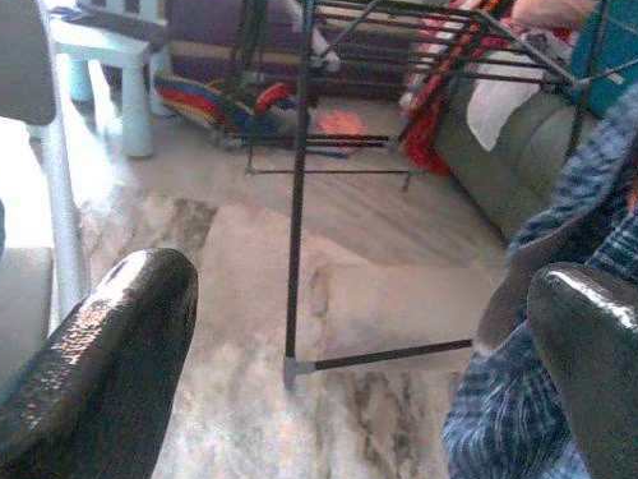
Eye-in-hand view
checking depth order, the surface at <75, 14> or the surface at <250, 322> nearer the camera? surface at <250, 322>
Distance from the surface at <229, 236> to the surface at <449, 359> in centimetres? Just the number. 56.6
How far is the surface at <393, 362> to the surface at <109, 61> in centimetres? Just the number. 93.7
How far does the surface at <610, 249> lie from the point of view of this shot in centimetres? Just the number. 33.6
